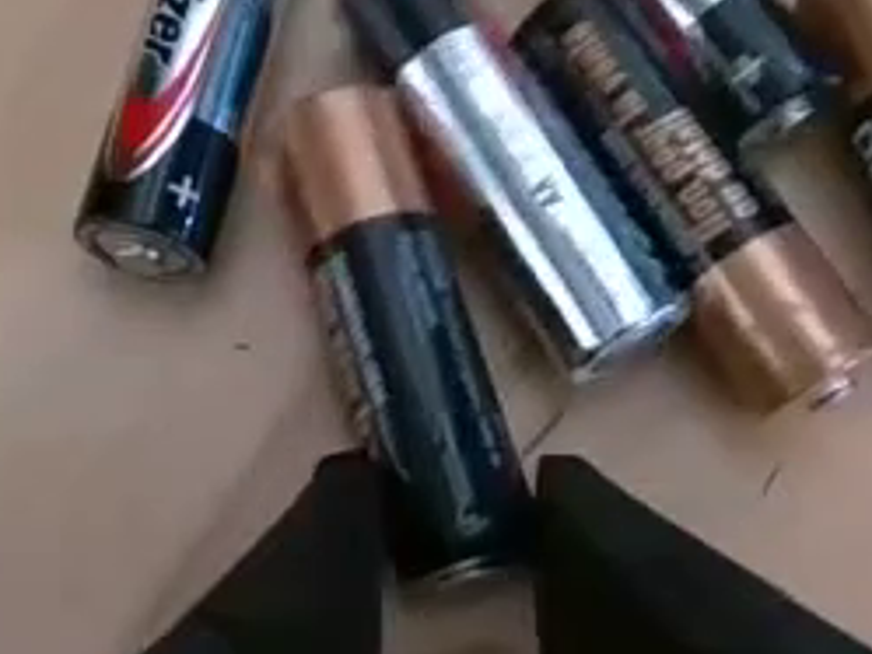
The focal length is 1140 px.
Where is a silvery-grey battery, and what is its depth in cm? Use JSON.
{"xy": [593, 292], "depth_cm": 10.0}
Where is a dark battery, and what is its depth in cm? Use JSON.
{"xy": [414, 379], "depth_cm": 9.8}
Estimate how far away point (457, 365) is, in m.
0.099
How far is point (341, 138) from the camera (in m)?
0.105
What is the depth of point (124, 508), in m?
0.103
